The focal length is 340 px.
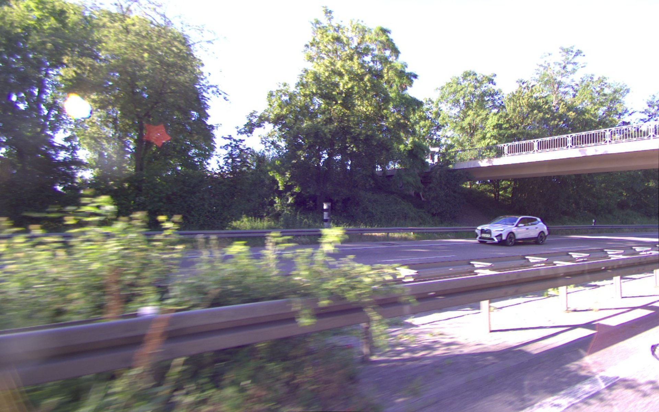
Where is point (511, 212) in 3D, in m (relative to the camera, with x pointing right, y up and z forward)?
(18.84, -0.34, 35.51)

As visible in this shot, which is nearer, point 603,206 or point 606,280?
point 606,280

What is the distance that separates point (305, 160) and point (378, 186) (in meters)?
11.3

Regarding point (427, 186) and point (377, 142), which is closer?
point (377, 142)

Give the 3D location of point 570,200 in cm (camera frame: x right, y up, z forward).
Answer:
(2965, 92, 4200)

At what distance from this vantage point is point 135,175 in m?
16.4

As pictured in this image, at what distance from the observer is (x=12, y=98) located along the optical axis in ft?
45.6

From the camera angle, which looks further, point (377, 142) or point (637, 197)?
point (637, 197)

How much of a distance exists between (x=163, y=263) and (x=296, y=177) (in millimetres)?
18660

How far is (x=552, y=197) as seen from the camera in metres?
36.3

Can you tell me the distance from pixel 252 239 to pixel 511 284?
13630 millimetres

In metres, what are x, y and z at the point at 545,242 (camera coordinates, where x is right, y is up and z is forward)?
(12.43, -1.92, 19.69)

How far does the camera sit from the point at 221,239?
16.0 metres

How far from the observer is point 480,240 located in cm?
2004

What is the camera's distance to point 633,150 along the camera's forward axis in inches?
849

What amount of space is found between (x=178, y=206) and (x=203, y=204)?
123cm

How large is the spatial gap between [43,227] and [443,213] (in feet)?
85.0

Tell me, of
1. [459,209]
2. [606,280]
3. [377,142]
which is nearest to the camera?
[606,280]

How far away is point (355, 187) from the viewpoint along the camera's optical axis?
25.0 meters

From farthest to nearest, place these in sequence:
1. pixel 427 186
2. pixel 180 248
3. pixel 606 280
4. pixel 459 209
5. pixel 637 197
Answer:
pixel 637 197
pixel 459 209
pixel 427 186
pixel 606 280
pixel 180 248

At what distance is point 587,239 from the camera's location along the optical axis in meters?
22.4

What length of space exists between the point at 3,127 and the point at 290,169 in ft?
42.6

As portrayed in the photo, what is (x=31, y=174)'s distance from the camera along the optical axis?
14.6 metres
